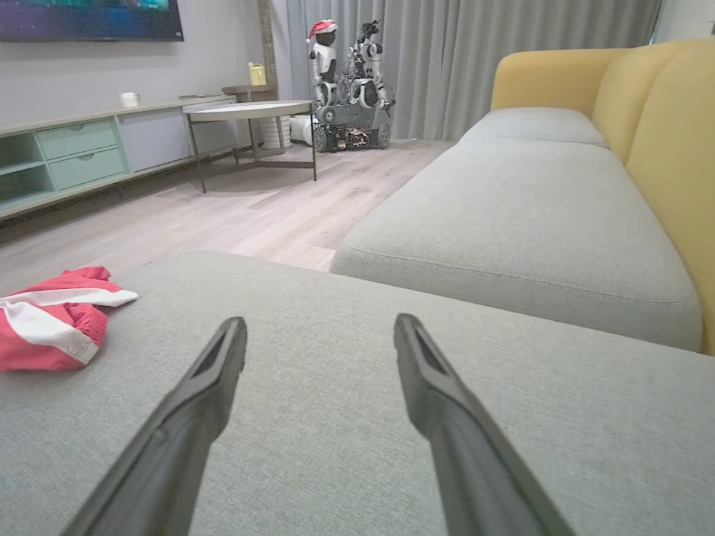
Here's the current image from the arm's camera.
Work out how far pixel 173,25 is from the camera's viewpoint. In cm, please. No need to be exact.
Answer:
Close to 250 cm.
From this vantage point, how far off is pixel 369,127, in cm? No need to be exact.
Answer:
Roughly 338 cm from the viewpoint.
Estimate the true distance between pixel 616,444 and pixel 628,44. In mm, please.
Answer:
They're about 3675 mm apart.
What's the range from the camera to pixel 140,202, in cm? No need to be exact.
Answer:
Approximately 213 cm.
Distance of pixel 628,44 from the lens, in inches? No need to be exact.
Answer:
That's 116 in.
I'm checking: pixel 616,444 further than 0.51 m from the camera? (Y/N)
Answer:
N
